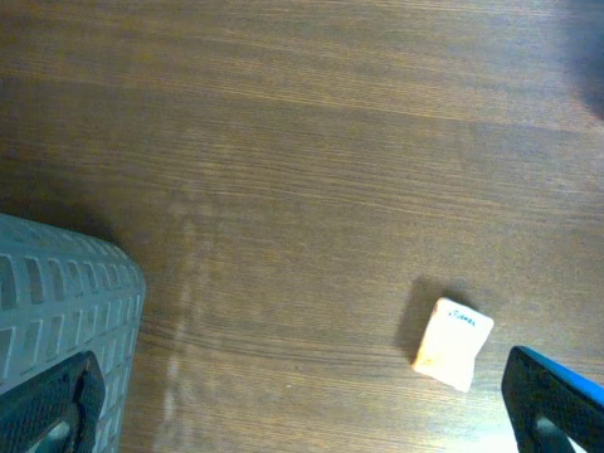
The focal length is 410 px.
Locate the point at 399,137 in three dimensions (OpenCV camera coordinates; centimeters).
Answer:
(10.4, -9.4, 43.4)

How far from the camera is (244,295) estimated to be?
427 millimetres

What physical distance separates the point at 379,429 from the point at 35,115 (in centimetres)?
49.9

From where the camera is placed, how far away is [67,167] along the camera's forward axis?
44.5 cm

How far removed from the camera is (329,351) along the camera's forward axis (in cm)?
41.9

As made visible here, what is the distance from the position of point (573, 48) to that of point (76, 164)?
1.814 ft

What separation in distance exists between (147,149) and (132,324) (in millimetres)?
185

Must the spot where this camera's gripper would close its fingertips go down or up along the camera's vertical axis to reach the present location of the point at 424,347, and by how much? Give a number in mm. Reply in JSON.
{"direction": "down", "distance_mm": 83}

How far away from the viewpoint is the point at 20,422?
0.228 feet

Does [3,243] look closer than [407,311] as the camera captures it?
Yes

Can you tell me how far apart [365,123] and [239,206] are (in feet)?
0.527

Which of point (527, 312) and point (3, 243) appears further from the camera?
point (527, 312)

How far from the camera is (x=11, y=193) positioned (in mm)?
446

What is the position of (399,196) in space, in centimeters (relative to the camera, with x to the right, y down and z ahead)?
(10.2, -3.1, 42.9)

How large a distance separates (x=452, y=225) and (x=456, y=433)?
21.0 centimetres

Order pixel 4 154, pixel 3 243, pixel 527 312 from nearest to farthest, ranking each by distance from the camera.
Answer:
pixel 3 243, pixel 527 312, pixel 4 154

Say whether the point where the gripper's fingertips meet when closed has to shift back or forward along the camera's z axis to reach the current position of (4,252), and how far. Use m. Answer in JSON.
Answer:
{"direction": "forward", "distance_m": 0.115}

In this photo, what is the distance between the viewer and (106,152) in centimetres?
44.5

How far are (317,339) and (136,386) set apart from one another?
7.69 inches

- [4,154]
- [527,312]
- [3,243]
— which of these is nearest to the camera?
[3,243]

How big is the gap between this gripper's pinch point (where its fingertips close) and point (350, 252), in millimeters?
335

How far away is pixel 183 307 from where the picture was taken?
1.407ft

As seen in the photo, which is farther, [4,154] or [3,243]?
[4,154]

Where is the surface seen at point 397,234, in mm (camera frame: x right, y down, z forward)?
(99, 9, 426)

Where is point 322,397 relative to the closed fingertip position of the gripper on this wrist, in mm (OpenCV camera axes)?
(21, 140, 321)

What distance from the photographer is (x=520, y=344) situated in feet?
1.351

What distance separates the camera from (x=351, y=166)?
0.433m
